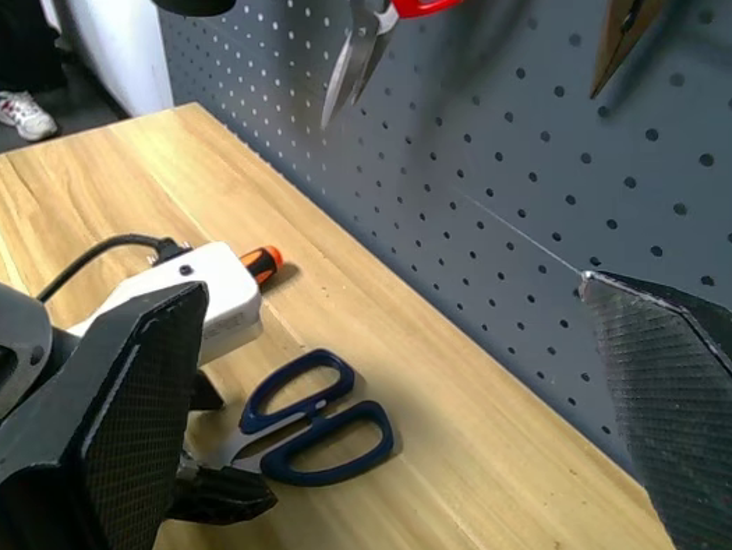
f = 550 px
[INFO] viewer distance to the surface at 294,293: 414mm
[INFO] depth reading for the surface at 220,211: 484mm
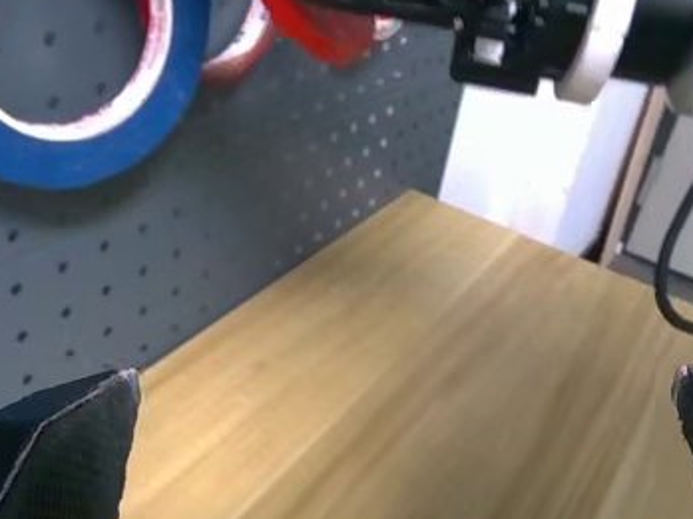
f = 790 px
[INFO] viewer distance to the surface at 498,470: 392mm
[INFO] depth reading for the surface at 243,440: 379mm
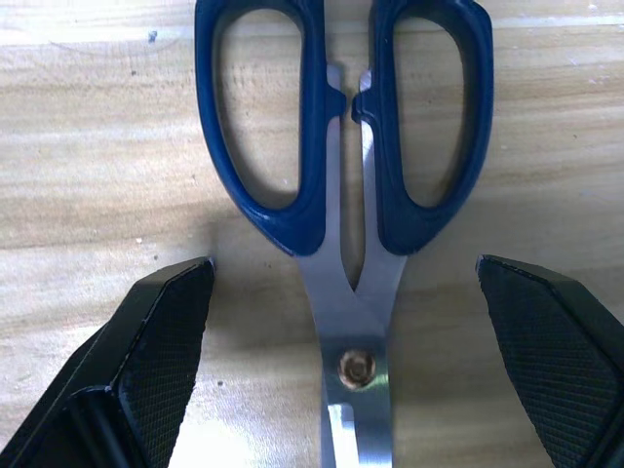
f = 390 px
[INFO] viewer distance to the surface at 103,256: 106mm
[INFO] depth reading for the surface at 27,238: 105mm
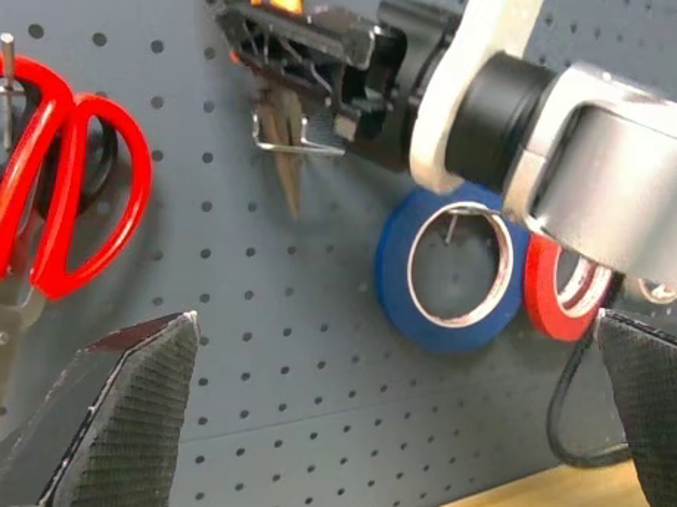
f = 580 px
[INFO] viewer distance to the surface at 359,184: 337mm
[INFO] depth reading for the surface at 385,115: 218mm
